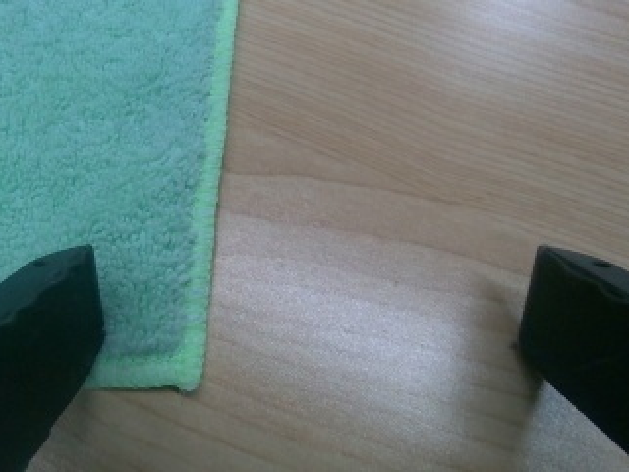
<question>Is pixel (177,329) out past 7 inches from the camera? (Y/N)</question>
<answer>N</answer>
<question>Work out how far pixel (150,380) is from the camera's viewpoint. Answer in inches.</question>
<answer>~3.5 inches</answer>
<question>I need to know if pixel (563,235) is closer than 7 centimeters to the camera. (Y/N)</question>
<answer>N</answer>
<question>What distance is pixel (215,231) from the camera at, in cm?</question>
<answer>~10.5 centimeters</answer>
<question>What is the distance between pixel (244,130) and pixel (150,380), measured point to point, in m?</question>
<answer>~0.069 meters</answer>
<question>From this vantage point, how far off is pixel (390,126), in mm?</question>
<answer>~123 millimeters</answer>
